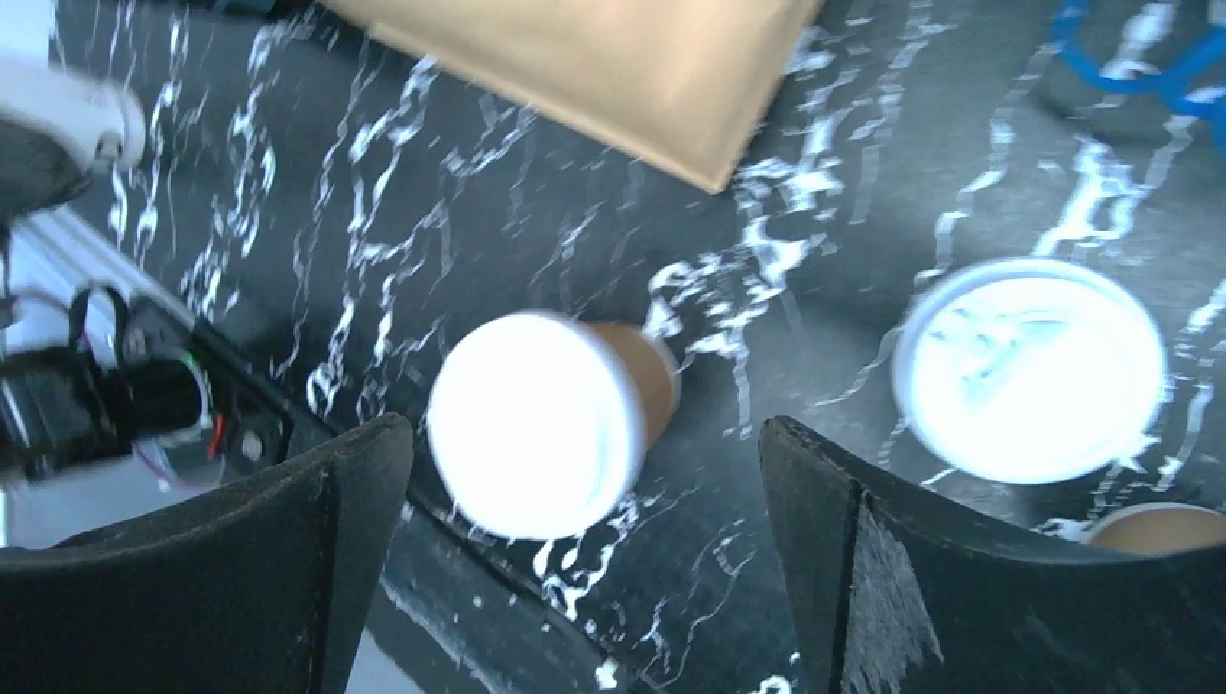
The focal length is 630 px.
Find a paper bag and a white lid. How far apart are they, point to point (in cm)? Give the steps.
Paper bag: at (652, 73), depth ≈ 22.8 cm
White lid: at (534, 418), depth ≈ 23.2 cm
Difference across the image ≈ 13.4 cm
Depth difference = 23.2 - 22.8 = 0.4 cm
Total distance = √(difference across the image² + depth difference²) = √(13.4² + 0.4²) = 13.4 cm
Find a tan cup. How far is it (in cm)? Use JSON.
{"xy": [1160, 528], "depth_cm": 21.6}
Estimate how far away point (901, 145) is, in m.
0.254
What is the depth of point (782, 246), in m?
0.281
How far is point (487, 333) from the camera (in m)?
0.238
